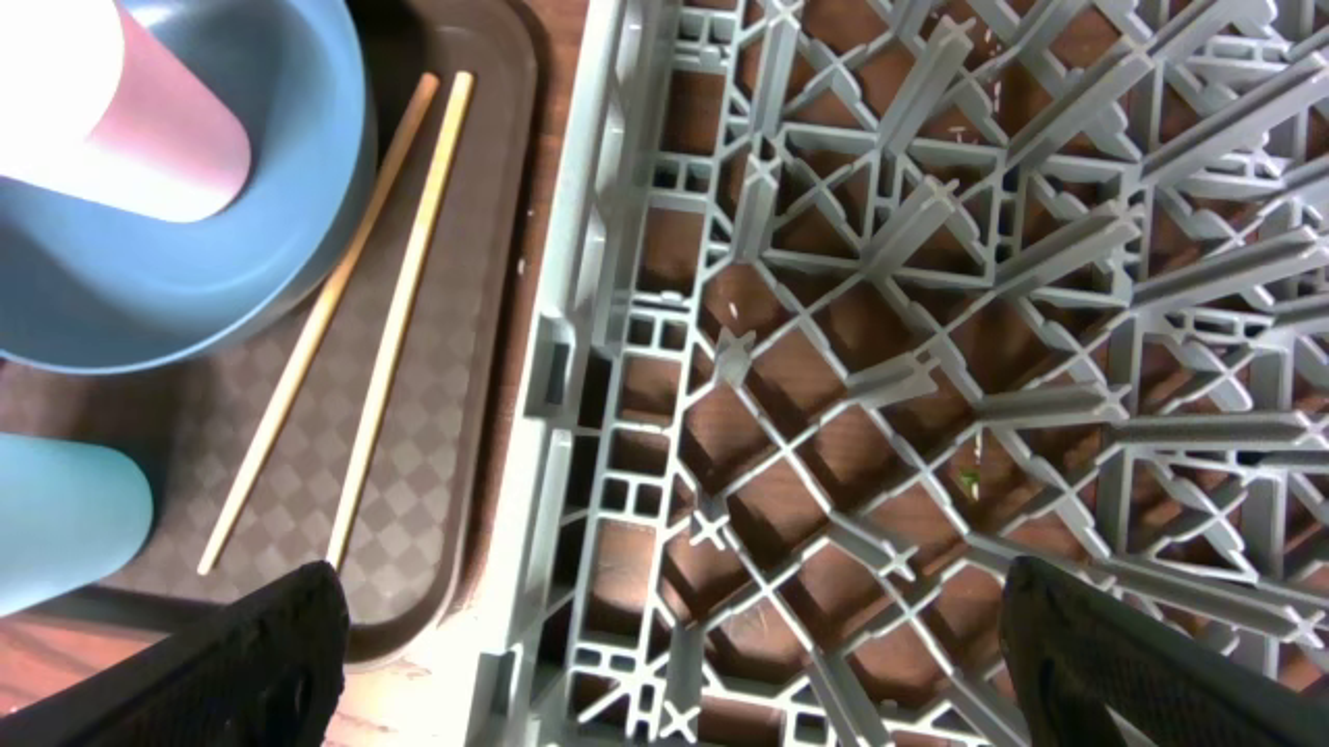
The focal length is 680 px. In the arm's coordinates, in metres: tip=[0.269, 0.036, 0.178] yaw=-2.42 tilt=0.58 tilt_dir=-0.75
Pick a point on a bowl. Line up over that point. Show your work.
Bowl: pixel (136, 291)
Going straight down, the gripper lands at: (688, 522)
Error right in the image: about -0.250 m
Error up in the image: about 0.099 m
Image right, in the arm's axes = (cos(yaw), sin(yaw)) = (cos(-2.42), sin(-2.42)) = (-0.751, -0.661)
Image up, in the arm's axes = (-sin(yaw), cos(yaw)) = (0.661, -0.751)
Move = error right * image right + error up * image up = -0.250 * (-0.751, -0.661) + 0.099 * (0.661, -0.751) = (0.253, 0.091) m
Goal = tip + move = (0.269, 0.036) + (0.253, 0.091) = (0.522, 0.127) m
Distance to move = sqrt(0.253^2 + 0.091^2) = 0.269 m
Lined up to begin with (within 0.02 m)? 0.269 >= 0.02, so no
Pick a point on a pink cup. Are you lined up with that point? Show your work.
Pink cup: pixel (127, 137)
Going straight down, the gripper lands at: (688, 522)
Error right in the image: about -0.194 m
Error up in the image: about 0.135 m
Image right, in the arm's axes = (cos(yaw), sin(yaw)) = (cos(-2.42), sin(-2.42)) = (-0.751, -0.661)
Image up, in the arm's axes = (-sin(yaw), cos(yaw)) = (0.661, -0.751)
Move = error right * image right + error up * image up = -0.194 * (-0.751, -0.661) + 0.135 * (0.661, -0.751) = (0.235, 0.027) m
Goal = tip + move = (0.269, 0.036) + (0.235, 0.027) = (0.504, 0.063) m
Distance to move = sqrt(0.235^2 + 0.027^2) = 0.237 m
Lined up (within 0.02 m)? 0.237 >= 0.02, so no
